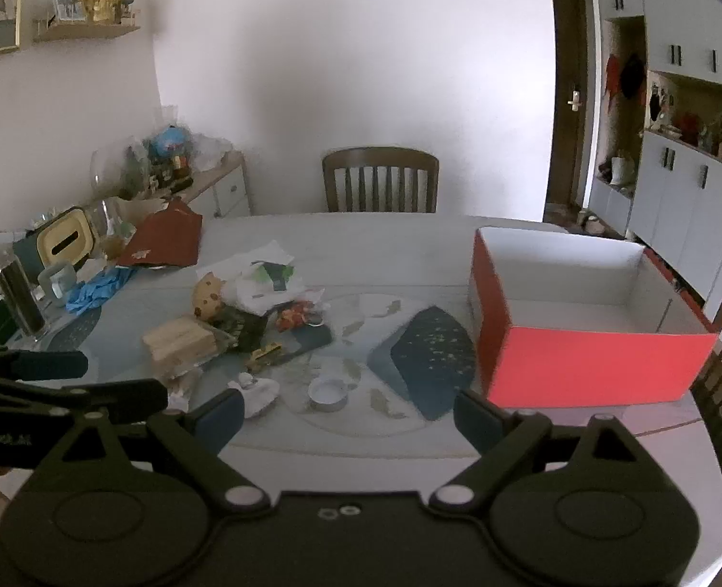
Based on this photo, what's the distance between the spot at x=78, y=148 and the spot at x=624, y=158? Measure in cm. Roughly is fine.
345
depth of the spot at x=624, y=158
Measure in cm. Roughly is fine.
222
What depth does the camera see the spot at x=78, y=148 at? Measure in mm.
779
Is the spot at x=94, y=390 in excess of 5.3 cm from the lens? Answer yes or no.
yes
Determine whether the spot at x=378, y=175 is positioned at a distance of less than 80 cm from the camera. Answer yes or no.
no
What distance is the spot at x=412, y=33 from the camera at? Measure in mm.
1063
